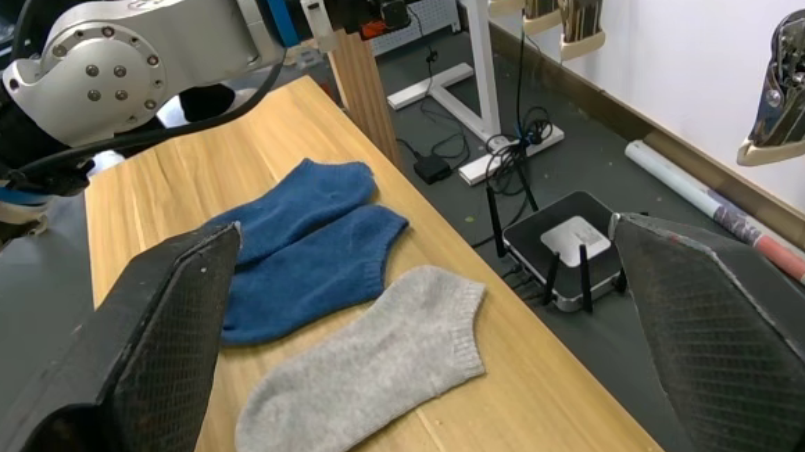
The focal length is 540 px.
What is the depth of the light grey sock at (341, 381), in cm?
35.0
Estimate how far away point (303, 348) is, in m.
0.394
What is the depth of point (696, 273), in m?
0.078
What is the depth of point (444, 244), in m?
0.432
